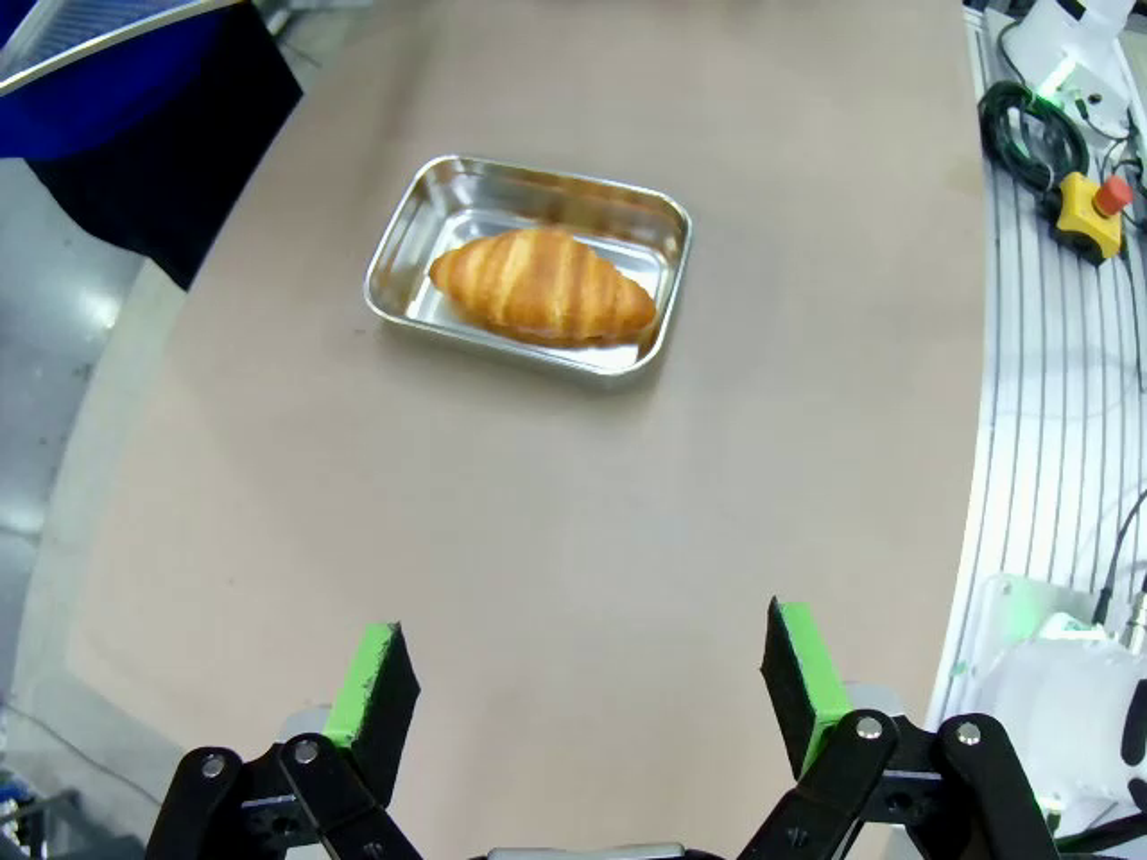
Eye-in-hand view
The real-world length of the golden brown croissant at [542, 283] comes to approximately 5 in.
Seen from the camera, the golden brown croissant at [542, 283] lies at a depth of 15 in.
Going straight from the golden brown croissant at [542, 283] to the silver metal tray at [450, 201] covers 4 in.
